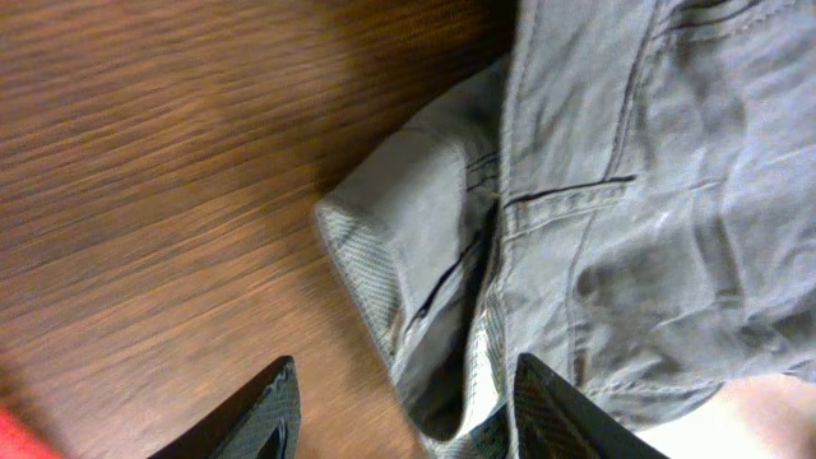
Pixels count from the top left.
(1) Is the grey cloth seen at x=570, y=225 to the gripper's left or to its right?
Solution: Right
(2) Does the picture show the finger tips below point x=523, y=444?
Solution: No
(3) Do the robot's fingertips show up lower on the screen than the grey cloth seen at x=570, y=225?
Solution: Yes
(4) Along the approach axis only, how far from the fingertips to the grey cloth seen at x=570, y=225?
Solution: 6.2 cm
